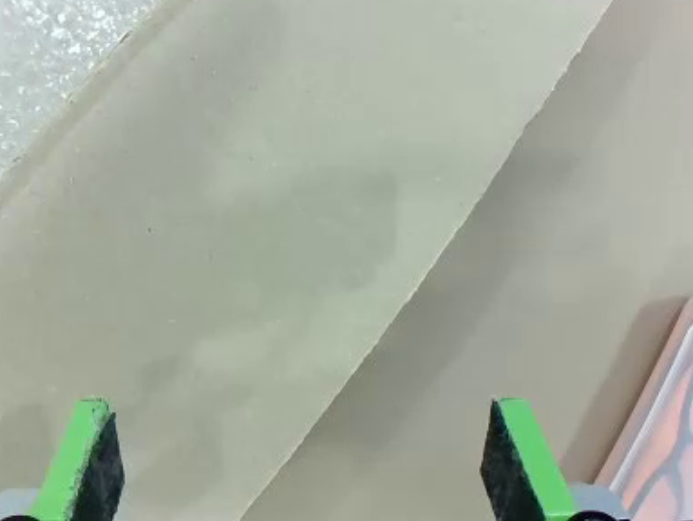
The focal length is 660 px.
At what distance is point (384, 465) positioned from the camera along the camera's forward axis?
249 millimetres

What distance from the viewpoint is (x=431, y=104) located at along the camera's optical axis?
20.6 cm

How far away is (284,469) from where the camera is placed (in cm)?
23.9

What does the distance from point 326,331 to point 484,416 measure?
0.303 ft

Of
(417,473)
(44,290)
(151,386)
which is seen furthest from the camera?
(417,473)

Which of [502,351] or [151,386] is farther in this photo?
[502,351]

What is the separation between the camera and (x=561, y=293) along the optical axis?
0.898 ft

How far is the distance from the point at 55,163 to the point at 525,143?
0.202 m

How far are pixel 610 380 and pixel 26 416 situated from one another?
9.36 inches

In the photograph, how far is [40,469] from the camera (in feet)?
0.506

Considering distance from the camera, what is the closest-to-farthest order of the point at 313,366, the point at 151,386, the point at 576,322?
1. the point at 151,386
2. the point at 313,366
3. the point at 576,322

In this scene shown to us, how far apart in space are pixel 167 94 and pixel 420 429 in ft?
0.543

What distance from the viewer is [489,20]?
8.39 inches

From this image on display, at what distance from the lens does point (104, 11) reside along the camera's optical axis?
0.226 metres

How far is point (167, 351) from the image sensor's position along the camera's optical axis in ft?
0.560

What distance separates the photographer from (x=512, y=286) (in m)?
0.268

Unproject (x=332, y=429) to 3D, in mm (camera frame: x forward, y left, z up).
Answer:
(245, 6, -64)

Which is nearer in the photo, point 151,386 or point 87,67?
point 151,386

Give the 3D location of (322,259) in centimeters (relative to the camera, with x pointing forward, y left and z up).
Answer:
(19.7, 0.7, 0.0)

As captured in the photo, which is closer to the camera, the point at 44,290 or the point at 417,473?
the point at 44,290

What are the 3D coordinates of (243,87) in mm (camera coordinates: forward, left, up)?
(161, 26, 44)

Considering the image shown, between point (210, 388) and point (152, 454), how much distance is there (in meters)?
0.026

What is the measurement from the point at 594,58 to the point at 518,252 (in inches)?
4.18
